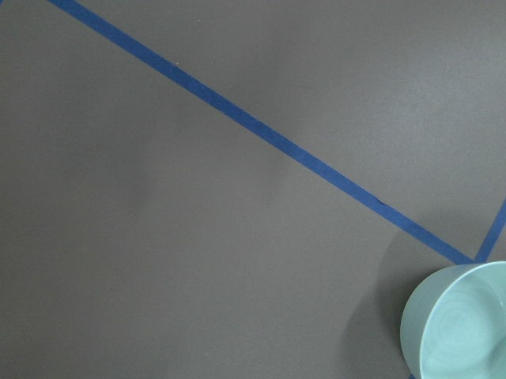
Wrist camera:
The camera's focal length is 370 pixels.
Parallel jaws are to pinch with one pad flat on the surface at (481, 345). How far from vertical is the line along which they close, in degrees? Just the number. 2
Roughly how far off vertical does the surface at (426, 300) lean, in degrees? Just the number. 13
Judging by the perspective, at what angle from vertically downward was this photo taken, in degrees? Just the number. 8
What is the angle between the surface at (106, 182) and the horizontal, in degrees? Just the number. 0
